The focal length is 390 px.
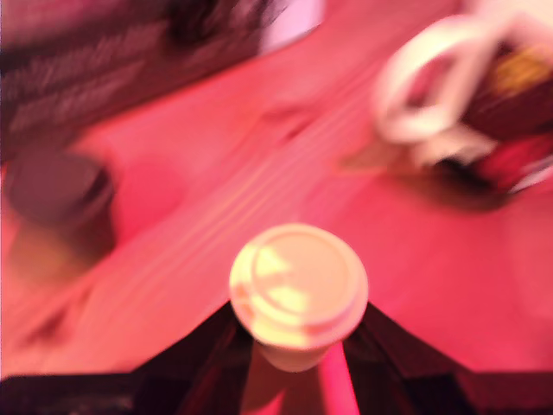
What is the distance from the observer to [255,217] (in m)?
0.177

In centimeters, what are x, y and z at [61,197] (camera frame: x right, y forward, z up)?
(-6.9, 12.4, 0.4)

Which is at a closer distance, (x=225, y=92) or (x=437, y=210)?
(x=437, y=210)

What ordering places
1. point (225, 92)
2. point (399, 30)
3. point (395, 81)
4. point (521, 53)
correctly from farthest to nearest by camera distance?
point (399, 30)
point (225, 92)
point (395, 81)
point (521, 53)

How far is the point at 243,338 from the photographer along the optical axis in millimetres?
106

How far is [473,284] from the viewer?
0.168 metres

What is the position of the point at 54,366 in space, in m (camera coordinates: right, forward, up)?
(-0.078, 0.136, -0.054)

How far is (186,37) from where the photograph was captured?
194mm

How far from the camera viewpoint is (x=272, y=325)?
89 millimetres

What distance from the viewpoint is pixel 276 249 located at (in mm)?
101

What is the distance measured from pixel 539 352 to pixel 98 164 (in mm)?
179

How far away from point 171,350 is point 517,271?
0.155 metres

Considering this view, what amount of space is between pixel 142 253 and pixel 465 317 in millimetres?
135

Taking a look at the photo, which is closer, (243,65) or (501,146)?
(501,146)

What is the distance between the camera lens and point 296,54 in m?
0.247

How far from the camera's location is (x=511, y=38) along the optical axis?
13.7 cm

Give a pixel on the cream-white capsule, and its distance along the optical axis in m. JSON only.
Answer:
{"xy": [298, 290], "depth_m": 0.093}

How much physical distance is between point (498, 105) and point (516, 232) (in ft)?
0.213

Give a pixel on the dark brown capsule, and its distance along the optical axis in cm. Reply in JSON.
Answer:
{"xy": [55, 187], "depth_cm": 12.6}
